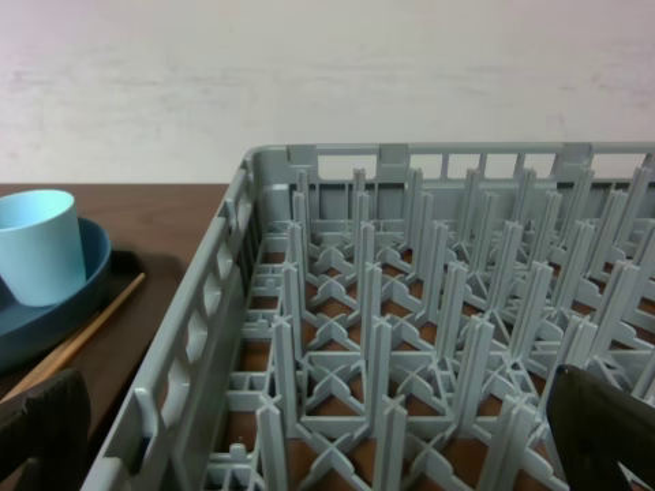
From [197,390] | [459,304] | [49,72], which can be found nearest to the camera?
[197,390]

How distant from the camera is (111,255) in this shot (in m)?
0.400

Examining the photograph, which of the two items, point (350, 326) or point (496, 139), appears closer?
point (350, 326)

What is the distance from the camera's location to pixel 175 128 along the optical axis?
0.589 m

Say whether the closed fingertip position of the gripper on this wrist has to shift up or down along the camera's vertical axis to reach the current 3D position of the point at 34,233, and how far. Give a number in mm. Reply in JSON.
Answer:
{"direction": "up", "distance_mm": 43}

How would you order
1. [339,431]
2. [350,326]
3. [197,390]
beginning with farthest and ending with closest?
[350,326] → [339,431] → [197,390]

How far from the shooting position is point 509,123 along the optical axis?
566 mm

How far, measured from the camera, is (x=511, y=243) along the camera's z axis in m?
0.336

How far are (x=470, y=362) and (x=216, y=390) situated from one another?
15.3 centimetres

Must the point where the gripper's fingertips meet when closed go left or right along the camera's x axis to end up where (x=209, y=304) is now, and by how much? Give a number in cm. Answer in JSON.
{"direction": "left", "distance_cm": 7.3}

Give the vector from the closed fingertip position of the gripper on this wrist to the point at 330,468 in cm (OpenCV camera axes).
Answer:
(0.3, 9.5, 16.1)

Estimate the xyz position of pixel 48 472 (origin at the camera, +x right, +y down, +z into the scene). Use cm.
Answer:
(-5.0, 4.1, 7.9)

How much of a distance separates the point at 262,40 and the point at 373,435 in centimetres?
46.0

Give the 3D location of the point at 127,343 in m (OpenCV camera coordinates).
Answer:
(-0.157, 0.077, 0.346)

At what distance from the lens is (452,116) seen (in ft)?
1.855

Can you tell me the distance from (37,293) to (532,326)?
390 mm

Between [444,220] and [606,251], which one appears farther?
[444,220]

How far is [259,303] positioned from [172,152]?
12.54 inches

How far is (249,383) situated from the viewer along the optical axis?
30.5cm

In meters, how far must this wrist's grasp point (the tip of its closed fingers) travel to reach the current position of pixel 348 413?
0.209

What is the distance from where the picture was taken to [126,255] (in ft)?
1.488

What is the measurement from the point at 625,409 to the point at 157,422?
16.6 centimetres

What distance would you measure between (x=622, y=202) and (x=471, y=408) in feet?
0.898

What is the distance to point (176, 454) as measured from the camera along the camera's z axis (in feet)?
0.664

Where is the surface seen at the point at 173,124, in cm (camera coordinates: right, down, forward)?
(-20.5, -16.1, 58.6)

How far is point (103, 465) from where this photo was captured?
0.491ft

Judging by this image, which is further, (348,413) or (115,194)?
(115,194)
